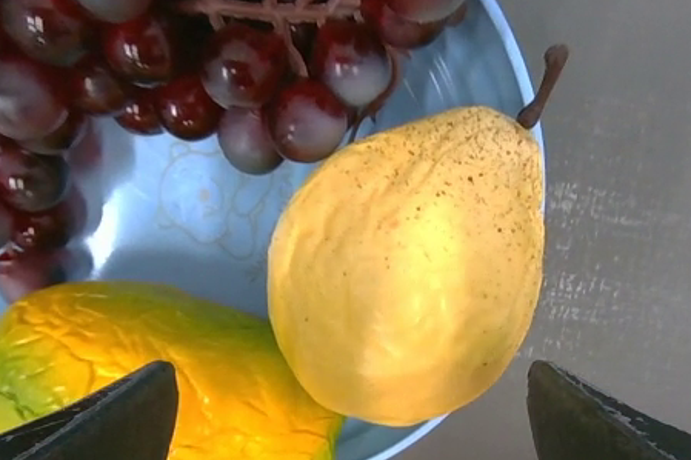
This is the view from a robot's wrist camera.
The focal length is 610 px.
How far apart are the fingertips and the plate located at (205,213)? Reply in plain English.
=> 0.09 metres from the fingertips.
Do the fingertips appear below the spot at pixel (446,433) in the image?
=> No.
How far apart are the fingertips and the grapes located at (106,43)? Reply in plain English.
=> 0.10 metres from the fingertips.
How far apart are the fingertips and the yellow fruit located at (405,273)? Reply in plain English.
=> 0.03 metres from the fingertips.
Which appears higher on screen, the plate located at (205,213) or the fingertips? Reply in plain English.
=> The plate located at (205,213) is higher in the picture.
